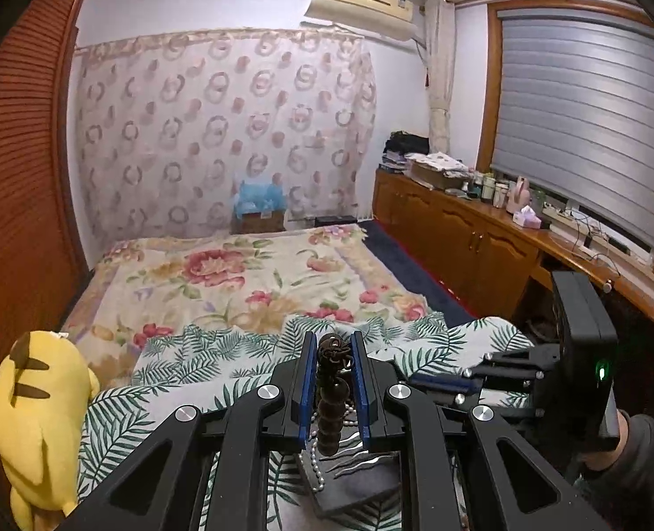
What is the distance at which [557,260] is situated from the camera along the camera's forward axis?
969mm

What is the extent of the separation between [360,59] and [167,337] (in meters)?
2.208

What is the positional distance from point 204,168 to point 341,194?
3.592 feet

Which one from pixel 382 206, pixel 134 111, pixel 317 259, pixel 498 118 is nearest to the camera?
pixel 317 259

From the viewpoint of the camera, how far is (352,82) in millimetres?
1751

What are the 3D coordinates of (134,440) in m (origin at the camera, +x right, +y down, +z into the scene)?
(-0.212, 0.188, 0.191)

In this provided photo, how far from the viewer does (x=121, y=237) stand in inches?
64.13

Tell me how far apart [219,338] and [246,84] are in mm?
1720

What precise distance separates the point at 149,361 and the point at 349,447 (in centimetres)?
60.2

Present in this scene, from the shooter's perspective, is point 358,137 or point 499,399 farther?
point 358,137

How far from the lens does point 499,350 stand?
14.12 inches

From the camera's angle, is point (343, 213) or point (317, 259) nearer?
point (317, 259)

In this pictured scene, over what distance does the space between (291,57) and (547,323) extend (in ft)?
8.091

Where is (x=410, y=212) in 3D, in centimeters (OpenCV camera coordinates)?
(60.9, -38.7, 189.3)

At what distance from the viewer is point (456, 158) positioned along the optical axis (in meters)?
1.848

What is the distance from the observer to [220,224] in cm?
193.9

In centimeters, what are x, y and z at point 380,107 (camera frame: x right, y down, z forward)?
(43.5, -131.3, 193.7)

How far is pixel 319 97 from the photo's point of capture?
1.744 m

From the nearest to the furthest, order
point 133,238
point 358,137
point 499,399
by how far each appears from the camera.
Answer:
point 499,399 < point 133,238 < point 358,137

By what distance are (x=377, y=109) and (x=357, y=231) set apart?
1221mm

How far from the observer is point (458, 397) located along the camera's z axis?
16.4 centimetres

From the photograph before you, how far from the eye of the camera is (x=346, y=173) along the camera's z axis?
210.0cm

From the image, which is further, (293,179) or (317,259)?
(293,179)
